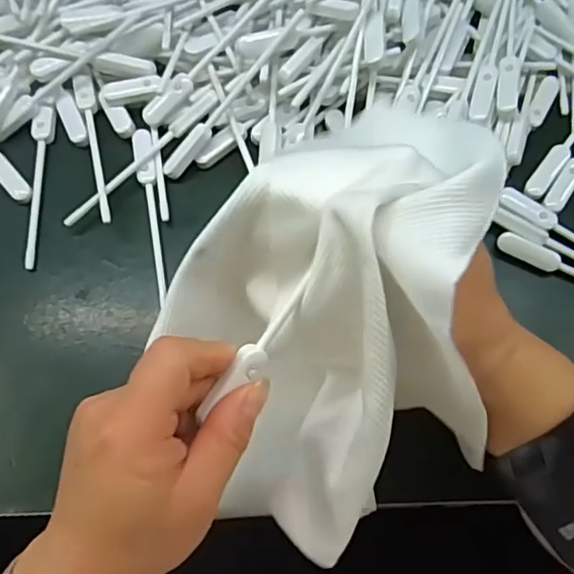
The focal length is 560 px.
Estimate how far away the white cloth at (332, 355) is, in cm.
27.2
